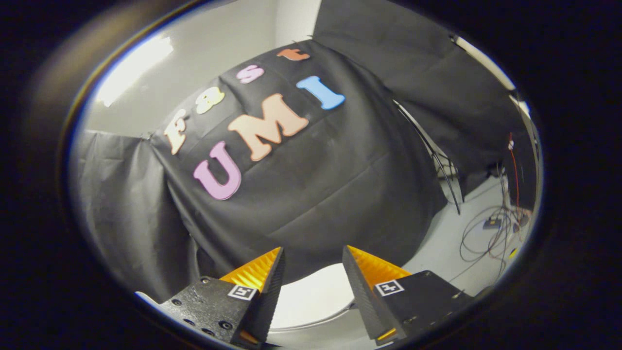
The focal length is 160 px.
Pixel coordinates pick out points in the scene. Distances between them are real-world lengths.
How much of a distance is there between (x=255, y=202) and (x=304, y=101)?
24.10 inches

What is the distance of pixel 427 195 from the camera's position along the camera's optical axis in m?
0.720

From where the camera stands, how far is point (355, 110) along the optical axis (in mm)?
667

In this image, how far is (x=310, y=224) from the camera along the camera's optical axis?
2.085 feet

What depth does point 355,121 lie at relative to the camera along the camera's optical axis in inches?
26.21

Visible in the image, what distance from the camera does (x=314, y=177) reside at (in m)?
0.662

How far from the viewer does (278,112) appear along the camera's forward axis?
0.696 meters

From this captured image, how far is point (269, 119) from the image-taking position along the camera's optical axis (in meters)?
0.697

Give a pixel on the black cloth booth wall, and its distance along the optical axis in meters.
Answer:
[311,184], 0.657 meters

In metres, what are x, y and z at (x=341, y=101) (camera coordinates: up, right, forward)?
(0.434, 0.130, 0.683)

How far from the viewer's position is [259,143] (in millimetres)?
694

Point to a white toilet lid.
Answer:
(313,296)

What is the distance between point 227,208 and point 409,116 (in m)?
1.171

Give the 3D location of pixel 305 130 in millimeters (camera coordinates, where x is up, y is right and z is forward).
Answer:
(254, -46, 689)

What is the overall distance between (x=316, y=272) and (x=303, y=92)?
1.036 m

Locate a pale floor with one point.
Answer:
(452, 248)

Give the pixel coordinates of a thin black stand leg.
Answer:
[444, 173]

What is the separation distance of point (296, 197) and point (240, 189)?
0.293 metres
